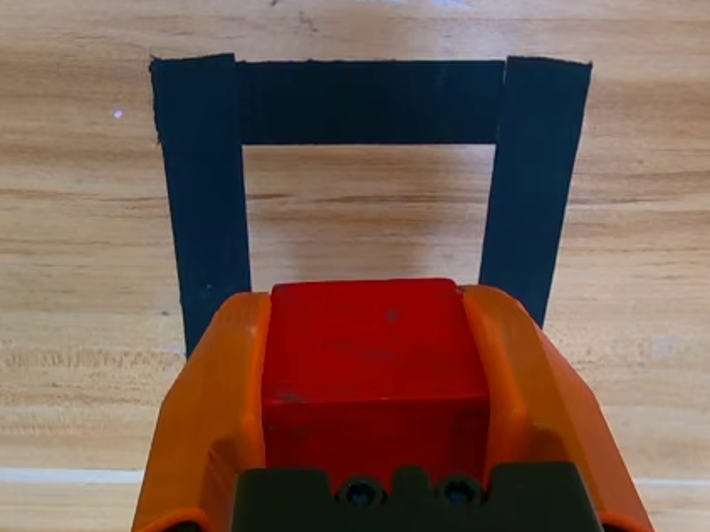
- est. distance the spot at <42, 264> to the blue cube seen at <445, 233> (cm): no blue cube in this image
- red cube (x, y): <375, 366>
